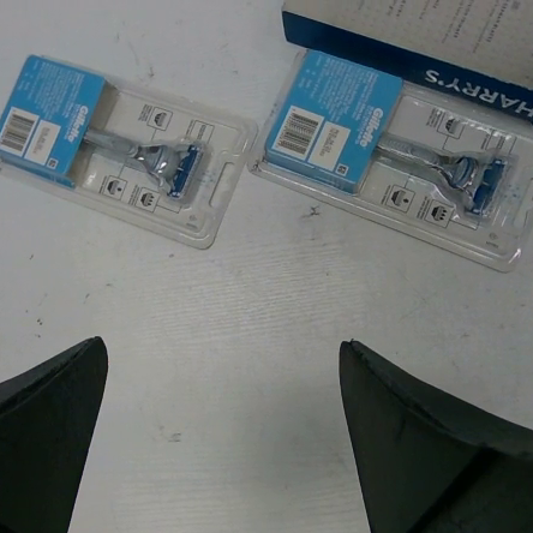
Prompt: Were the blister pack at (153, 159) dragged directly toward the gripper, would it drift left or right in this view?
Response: right

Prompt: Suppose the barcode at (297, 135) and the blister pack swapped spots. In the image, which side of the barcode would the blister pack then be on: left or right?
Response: right

